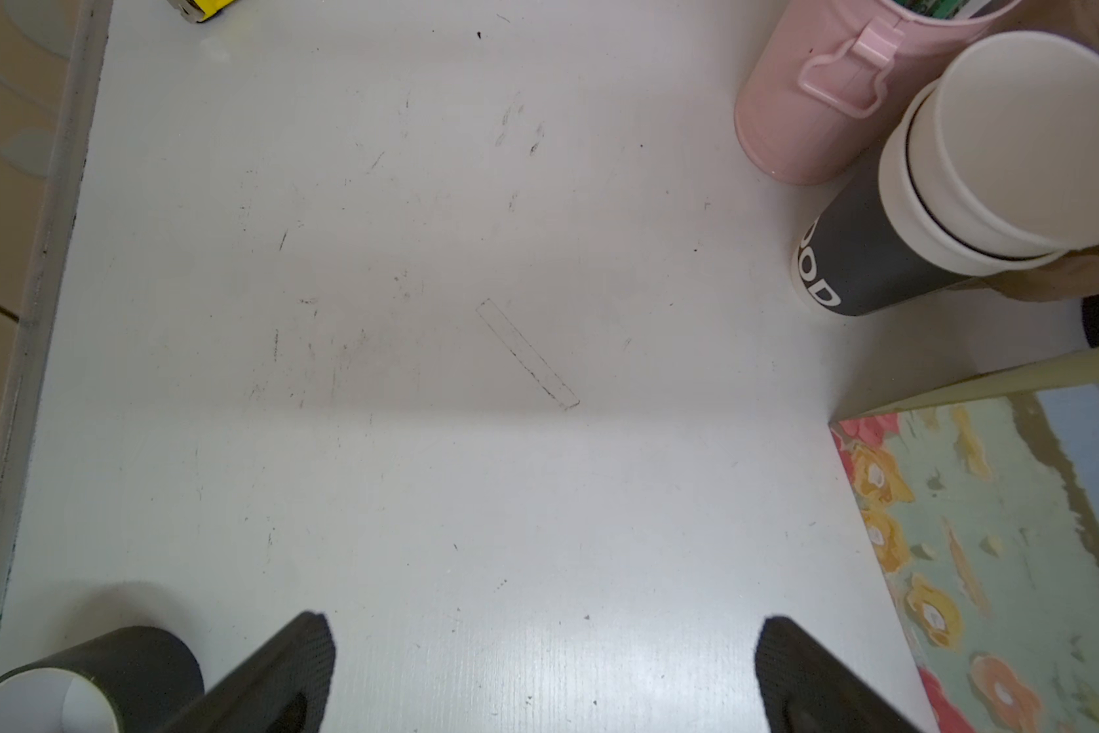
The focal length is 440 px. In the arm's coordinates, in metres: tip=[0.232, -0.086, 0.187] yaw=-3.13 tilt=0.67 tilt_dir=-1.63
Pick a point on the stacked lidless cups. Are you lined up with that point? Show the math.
Stacked lidless cups: pixel (980, 176)
Spot straight below the gripper: (530, 540)
Offset right in the picture ≈ 0.180 m
Offset up in the picture ≈ 0.144 m
Picture right, in the arm's axes = (cos(yaw), sin(yaw)) = (cos(-3.13), sin(-3.13)) = (-1.000, -0.012)
Picture up, in the arm's axes = (-sin(yaw), cos(yaw)) = (0.012, -1.000)
Move = offset right × picture right + offset up × picture up = 0.180 × (-1.000, -0.012) + 0.144 × (0.012, -1.000) = (-0.178, -0.146) m
Goal = tip + move = (0.232, -0.086) + (-0.178, -0.146) = (0.054, -0.232) m
Length of the move = √((-0.178)² + (-0.146)²) = 0.230 m
Lined up (within 0.02 m)? 0.230 ≥ 0.02, so no
